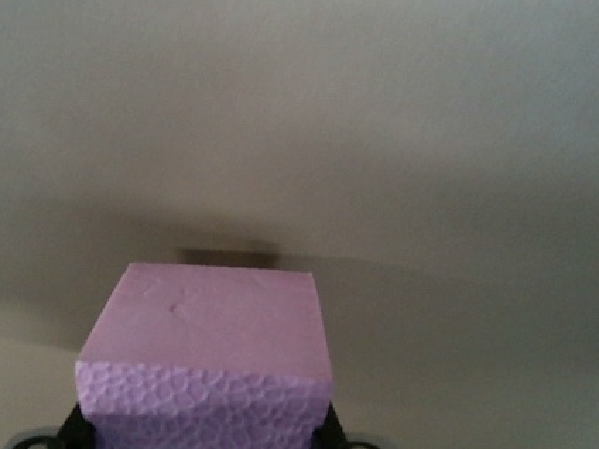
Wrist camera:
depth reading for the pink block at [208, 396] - 13 cm.
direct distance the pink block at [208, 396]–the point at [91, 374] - 3 cm.
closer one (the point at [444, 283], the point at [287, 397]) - The point at [287, 397].
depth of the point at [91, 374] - 12 cm.
